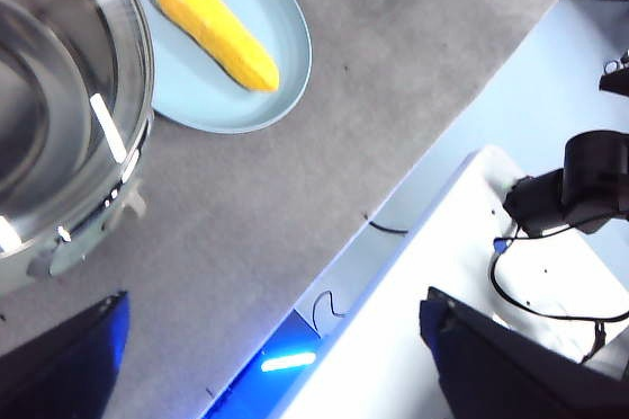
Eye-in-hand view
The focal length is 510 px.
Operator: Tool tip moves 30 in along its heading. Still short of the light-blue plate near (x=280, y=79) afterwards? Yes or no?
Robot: No.
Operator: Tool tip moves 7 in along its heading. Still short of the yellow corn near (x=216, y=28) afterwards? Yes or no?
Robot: Yes.
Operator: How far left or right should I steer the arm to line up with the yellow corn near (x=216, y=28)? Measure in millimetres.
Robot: left by 52
